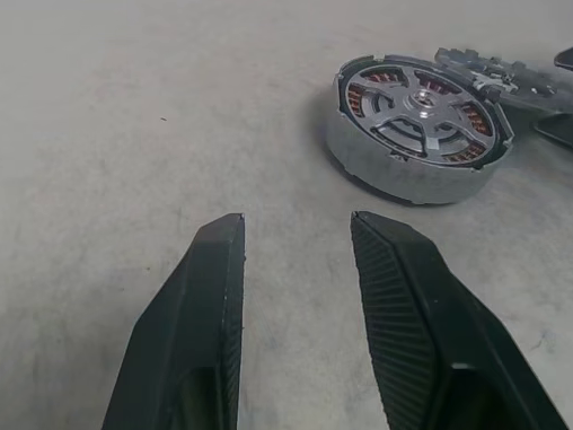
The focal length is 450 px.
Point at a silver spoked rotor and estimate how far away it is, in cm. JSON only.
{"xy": [408, 106], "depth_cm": 20.5}
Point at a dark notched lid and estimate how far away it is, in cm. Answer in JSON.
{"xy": [433, 339], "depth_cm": 6.3}
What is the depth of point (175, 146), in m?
0.19
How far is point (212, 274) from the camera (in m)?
0.07
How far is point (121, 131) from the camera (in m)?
0.20
